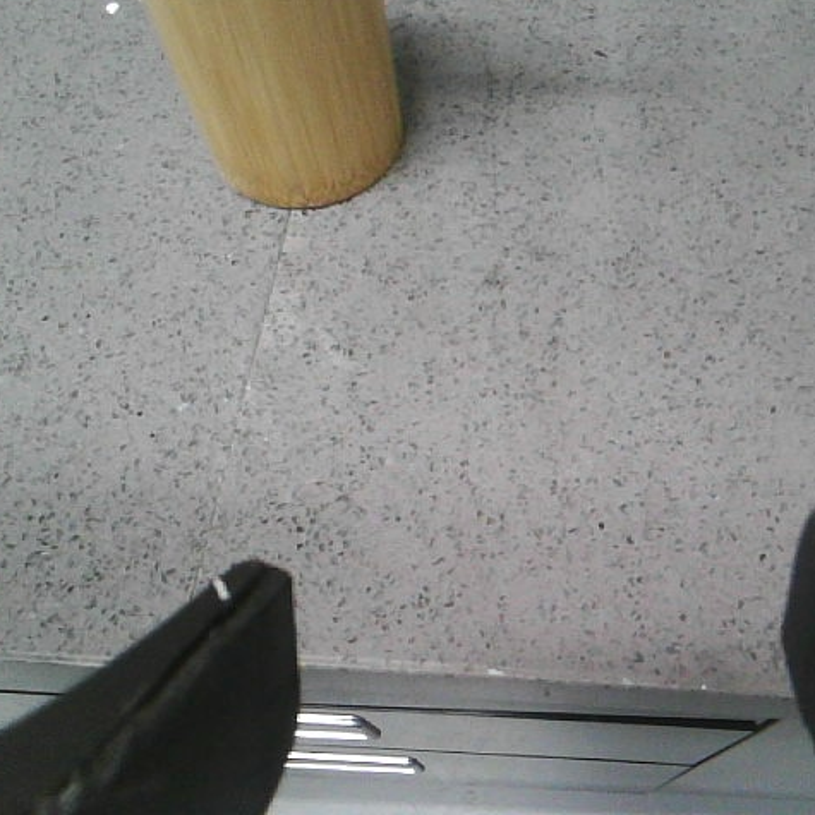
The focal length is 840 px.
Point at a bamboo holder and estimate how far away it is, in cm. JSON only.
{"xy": [287, 72], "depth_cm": 28.4}
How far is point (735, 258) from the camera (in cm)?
32.6
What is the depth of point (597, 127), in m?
0.36
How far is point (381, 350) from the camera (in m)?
0.31
